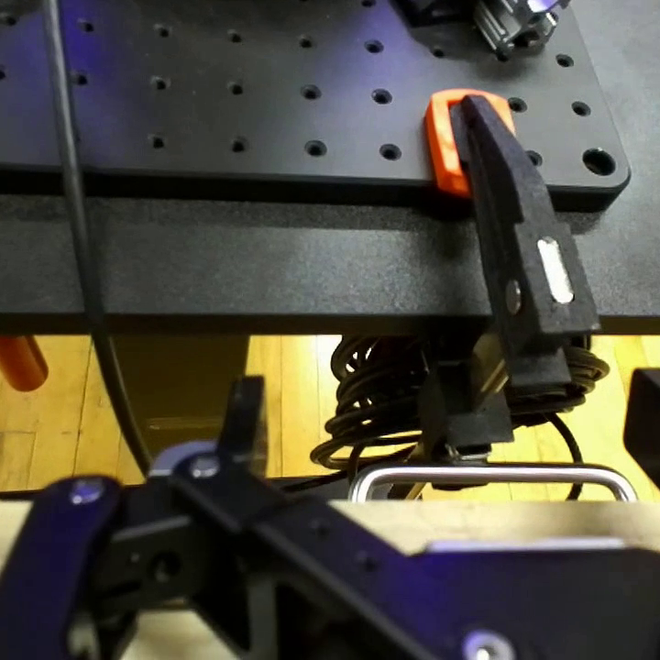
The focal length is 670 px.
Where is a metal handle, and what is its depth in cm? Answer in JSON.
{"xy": [512, 473], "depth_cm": 24.0}
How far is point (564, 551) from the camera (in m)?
0.094
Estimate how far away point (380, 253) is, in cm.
22.0
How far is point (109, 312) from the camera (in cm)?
19.6
